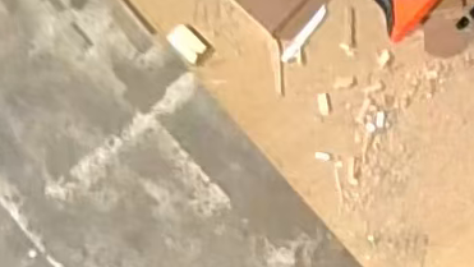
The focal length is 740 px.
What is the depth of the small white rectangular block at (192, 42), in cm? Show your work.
Edge pixels: (172, 28), (204, 60)
Physical span ≈ 3.9 cm
Span in pixels = √((204 − 172)² + (60 − 28)²) = 45 px
Depth = focal length × physical span / span in pixels = 740 × 3.9 / 45 = 64.1 cm
